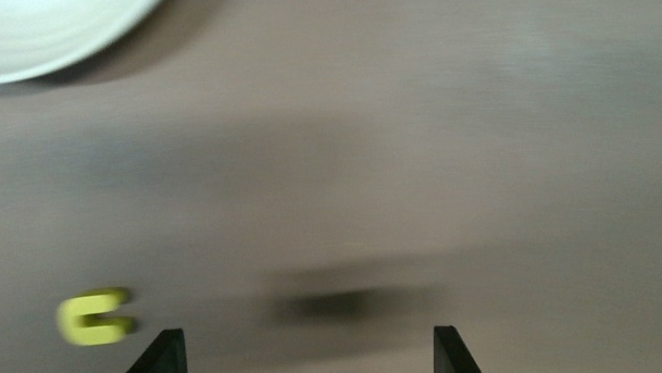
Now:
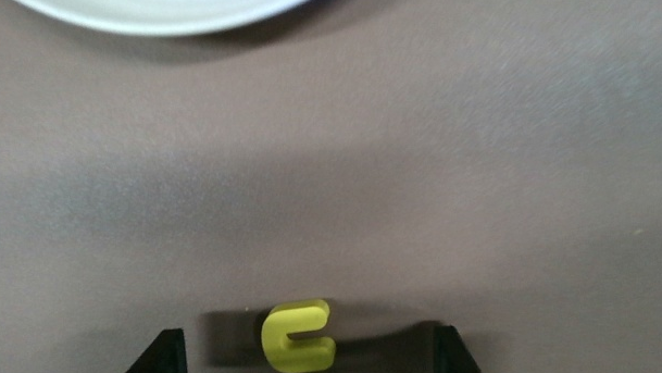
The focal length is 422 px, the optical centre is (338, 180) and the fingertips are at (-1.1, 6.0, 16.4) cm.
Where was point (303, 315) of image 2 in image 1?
[93, 301]
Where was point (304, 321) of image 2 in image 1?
[94, 305]
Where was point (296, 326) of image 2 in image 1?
[88, 310]
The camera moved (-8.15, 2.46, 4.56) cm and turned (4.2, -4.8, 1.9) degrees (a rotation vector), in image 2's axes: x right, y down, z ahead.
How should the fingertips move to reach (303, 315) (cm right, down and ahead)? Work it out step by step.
Match in image 1: (93, 301)
Lens distortion: small
Corrected for the turn = (93, 301) rotated by (-4.2, 4.8, -1.9) degrees = (137, 337)
Parallax in x = 137 - 303 = -166 px
Pixels from centre = 137 - 338 = -201 px
Depth = (focal length * move right - pixels from centre * move ahead) / parallax = (422 * (-8.15) - (-201) * 4.56) / (-166) = (-3439.3 - (-916.56)) / (-166) = -2522.74 / (-166) = 15.2 cm
Right of the camera = (x - centre x) * depth / focal length = (303 - 338) * 15.2 / 422 = -1.3 cm
Down from the camera = (y - centre y) * depth / focal length = (315 - 180) * 15.2 / 422 = 4.9 cm
Offset = (right, down, depth) - fingertips = (-1.3, 4.9, 15.2) - (-1.1, 6.0, 16.4) = (-0.2, -1.1, -1.2) cm
Between the fingers? maybe
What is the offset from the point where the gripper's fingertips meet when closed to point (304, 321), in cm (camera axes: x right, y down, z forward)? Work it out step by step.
Match in image 1: (94, 305)
Lens distortion: small
Corrected for the turn = (94, 305) rotated by (-4.2, 4.8, -1.9) degrees = (138, 341)
Parallax in x = 138 - 304 = -166 px
Pixels from centre = 138 - 338 = -200 px
Depth = (focal length * move right - pixels from centre * move ahead) / parallax = (422 * (-8.15) - (-200) * 4.56) / (-166) = (-3439.3 - (-912)) / (-166) = -2527.3 / (-166) = 15.2 cm
Right of the camera = (x - centre x) * depth / focal length = (304 - 338) * 15.2 / 422 = -1.2 cm
Down from the camera = (y - centre y) * depth / focal length = (321 - 180) * 15.2 / 422 = 5.1 cm
Offset = (right, down, depth) - fingertips = (-1.2, 5.1, 15.2) - (-1.1, 6.0, 16.4) = (-0.1, -0.9, -1.2) cm
Between the fingers? yes
